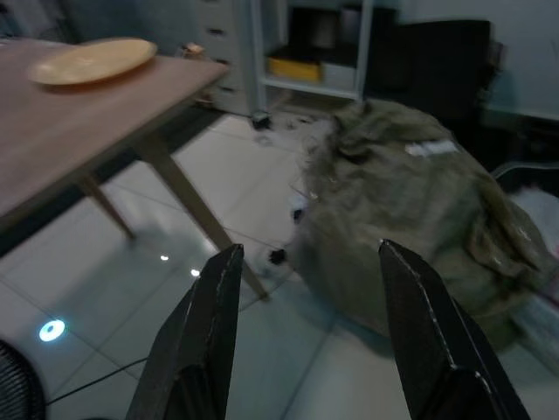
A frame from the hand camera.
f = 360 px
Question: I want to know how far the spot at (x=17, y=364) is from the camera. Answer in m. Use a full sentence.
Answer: From where the picture was taken, the spot at (x=17, y=364) is about 0.569 m away.

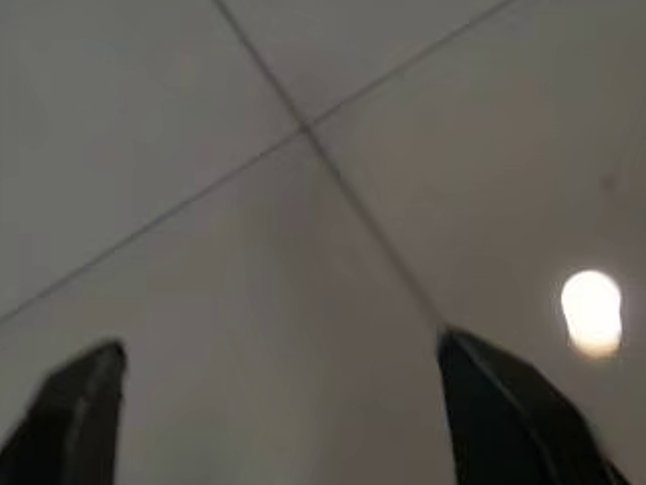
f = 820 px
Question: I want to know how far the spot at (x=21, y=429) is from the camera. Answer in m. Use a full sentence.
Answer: From where the picture was taken, the spot at (x=21, y=429) is about 0.085 m away.

